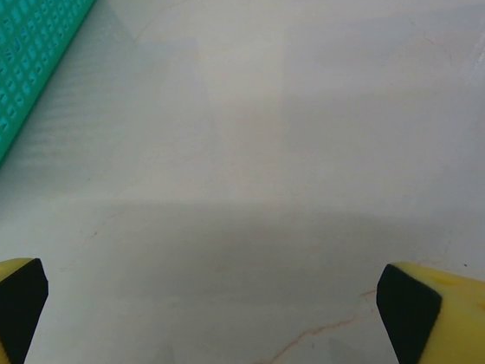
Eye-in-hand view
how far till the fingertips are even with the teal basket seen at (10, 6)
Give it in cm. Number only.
14
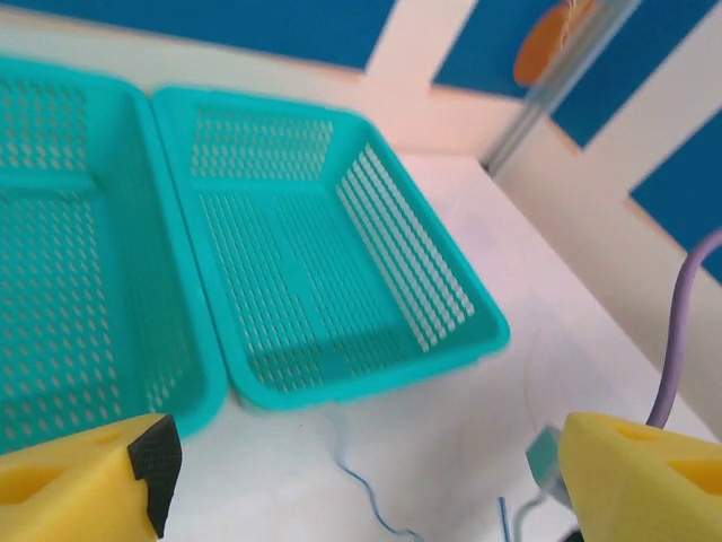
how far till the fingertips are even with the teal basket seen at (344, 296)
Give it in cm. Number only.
36
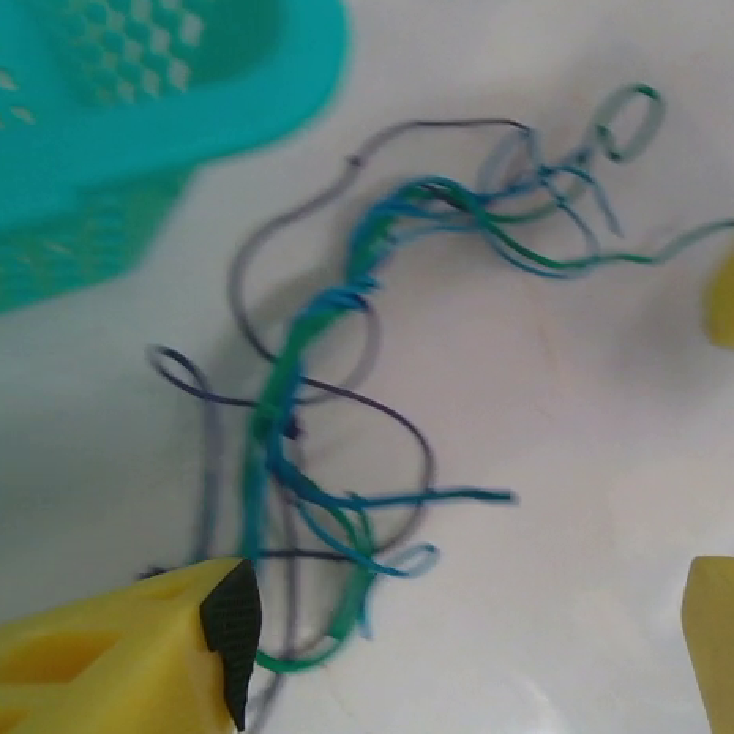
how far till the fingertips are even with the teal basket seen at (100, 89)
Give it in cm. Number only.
14
